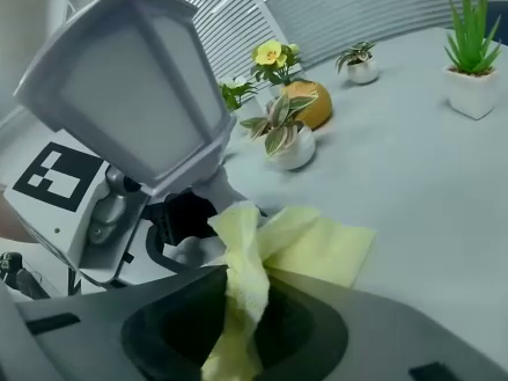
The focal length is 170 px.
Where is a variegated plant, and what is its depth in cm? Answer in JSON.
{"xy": [279, 127], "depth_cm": 17.7}
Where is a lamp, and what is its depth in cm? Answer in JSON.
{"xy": [125, 77], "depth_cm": 4.9}
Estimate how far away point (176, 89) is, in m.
0.061
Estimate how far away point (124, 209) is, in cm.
12.9
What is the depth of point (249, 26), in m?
0.623
